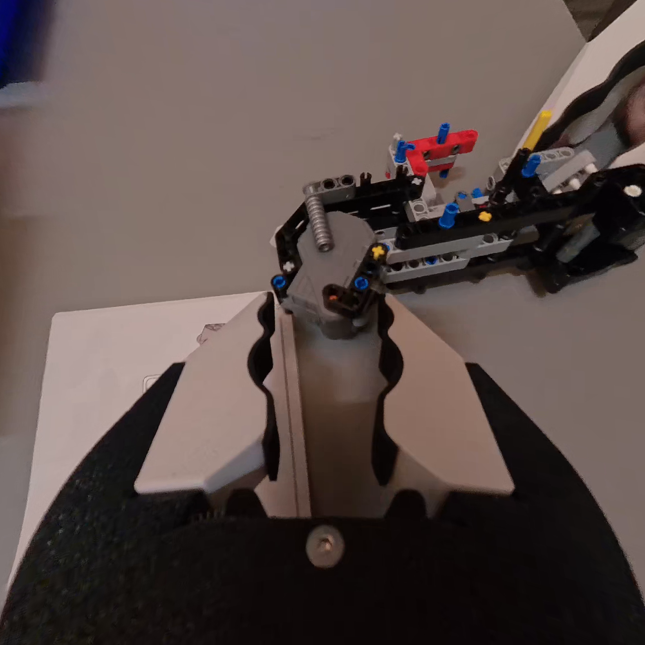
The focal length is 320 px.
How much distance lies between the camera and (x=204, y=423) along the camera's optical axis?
0.245ft

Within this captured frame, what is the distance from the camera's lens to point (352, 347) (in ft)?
0.55

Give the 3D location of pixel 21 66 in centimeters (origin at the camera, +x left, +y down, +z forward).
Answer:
(21.3, -18.1, 23.2)

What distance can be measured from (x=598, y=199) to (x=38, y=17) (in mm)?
394

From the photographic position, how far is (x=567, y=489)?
0.198 ft

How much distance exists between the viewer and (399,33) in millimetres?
245

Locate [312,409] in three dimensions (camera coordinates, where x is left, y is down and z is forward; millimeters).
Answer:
(5, 44, 157)

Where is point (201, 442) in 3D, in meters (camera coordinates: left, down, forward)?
(0.027, 0.027, 0.070)

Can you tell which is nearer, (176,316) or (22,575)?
(22,575)

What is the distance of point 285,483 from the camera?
0.15 metres

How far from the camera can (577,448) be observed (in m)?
0.15

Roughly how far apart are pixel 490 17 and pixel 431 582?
0.36m

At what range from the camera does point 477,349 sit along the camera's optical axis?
6.56 inches

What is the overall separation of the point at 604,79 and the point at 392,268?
0.14 metres

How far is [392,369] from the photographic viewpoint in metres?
0.10

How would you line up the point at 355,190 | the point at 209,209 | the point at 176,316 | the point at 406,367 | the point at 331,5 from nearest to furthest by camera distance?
the point at 406,367 → the point at 355,190 → the point at 176,316 → the point at 209,209 → the point at 331,5

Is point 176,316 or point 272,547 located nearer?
point 272,547

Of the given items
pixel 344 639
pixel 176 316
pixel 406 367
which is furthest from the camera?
pixel 176 316

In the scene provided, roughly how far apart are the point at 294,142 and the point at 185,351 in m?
0.15

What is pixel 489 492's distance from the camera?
0.06 m

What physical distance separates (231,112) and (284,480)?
23.3 cm

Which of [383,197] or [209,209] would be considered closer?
[383,197]

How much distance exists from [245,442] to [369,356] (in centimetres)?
10.5
